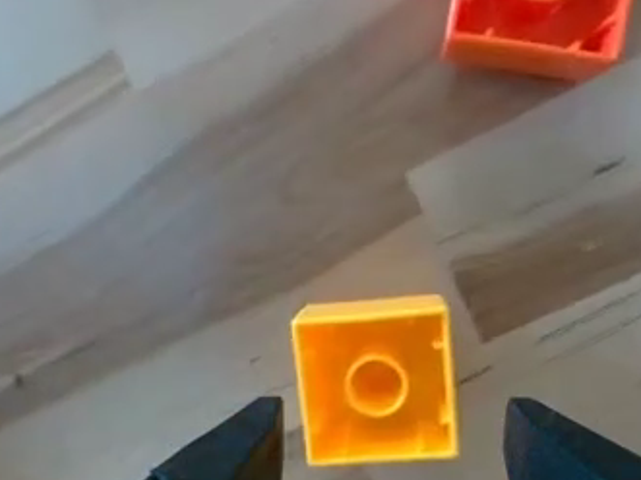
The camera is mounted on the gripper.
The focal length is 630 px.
(1) After rotating the frame by 180°, which direction from the small yellow-orange block at column 374, row 370, left or right, would you look to find the orange-red block at column 539, row 16?
(A) right (B) left
Solution: B
(2) If image x increased to the left instead, would the x of the orange-red block at column 539, row 16 minus the x of the small yellow-orange block at column 374, row 370 be positive or negative?
(A) positive (B) negative
Solution: B
(3) A graduated filter darkens the photo progressively toward its top edge. Which of the small yellow-orange block at column 374, row 370 or the orange-red block at column 539, row 16 gets darkened more?
(A) the orange-red block (B) the small yellow-orange block
Solution: A
